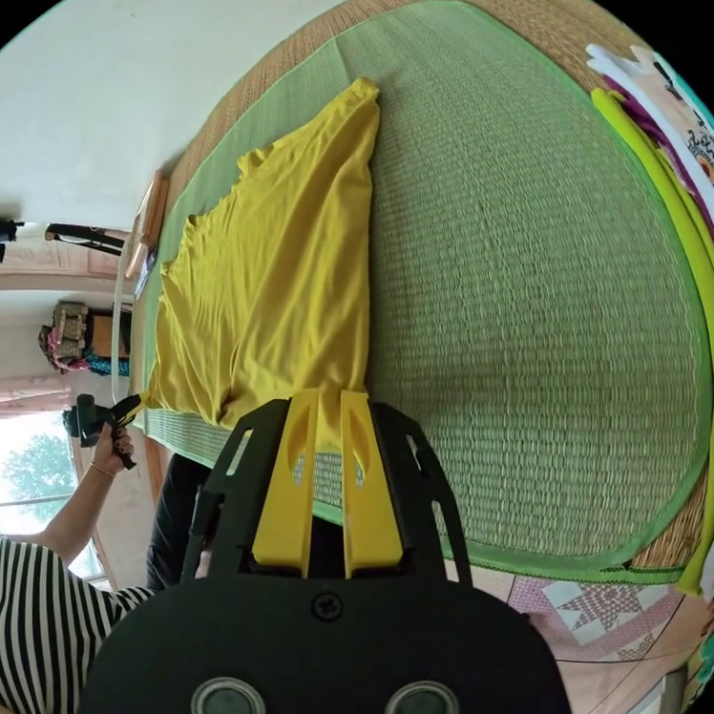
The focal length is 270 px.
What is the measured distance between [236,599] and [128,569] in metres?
4.671

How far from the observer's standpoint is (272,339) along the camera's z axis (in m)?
0.327

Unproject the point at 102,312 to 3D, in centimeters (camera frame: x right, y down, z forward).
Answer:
(-282.5, -64.0, 217.5)

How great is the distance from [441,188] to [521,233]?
8.6 cm

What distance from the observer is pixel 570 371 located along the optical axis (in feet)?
0.509

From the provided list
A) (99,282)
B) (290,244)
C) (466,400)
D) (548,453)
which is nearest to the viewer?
(548,453)

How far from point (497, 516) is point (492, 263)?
0.195 metres

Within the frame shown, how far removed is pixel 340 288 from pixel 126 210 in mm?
1671

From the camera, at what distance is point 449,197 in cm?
21.7

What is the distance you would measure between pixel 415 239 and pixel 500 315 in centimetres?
10.4

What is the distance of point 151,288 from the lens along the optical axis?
886 millimetres

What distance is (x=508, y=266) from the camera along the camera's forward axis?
0.614 ft

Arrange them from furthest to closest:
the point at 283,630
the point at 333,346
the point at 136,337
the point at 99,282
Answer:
1. the point at 99,282
2. the point at 136,337
3. the point at 333,346
4. the point at 283,630

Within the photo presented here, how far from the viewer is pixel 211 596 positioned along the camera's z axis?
0.035m

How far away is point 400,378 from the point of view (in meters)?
0.237

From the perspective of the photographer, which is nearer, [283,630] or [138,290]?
[283,630]

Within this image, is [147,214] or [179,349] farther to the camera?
[147,214]

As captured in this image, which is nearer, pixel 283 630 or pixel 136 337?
pixel 283 630

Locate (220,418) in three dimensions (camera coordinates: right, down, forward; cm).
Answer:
(-21.5, 9.3, 38.1)

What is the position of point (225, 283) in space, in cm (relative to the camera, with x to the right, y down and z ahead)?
(-22.6, -13.5, 43.3)

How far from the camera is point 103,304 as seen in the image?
2080mm

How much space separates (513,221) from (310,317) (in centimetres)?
20.8

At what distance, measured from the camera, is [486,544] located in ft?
0.551
